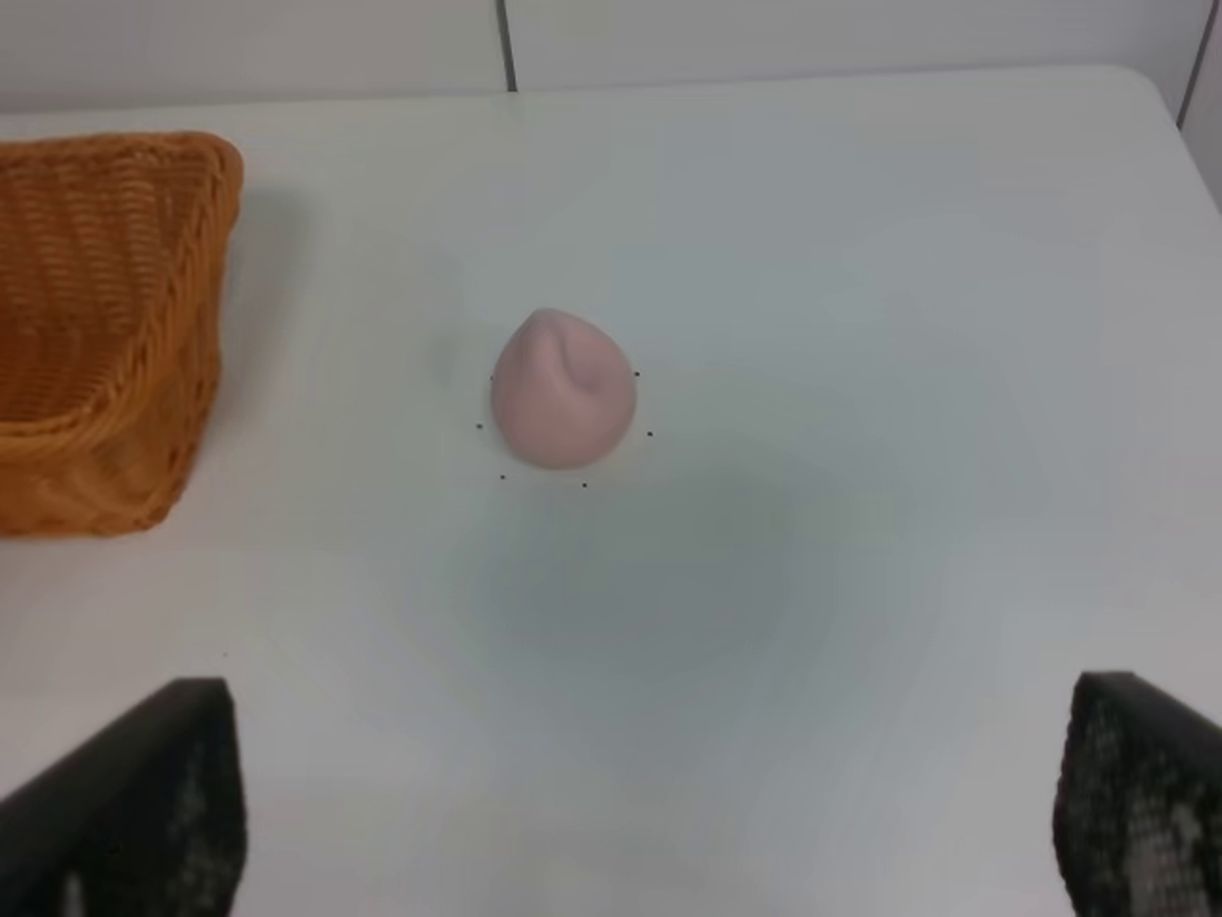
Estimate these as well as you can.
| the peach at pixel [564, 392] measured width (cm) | 6.4 |
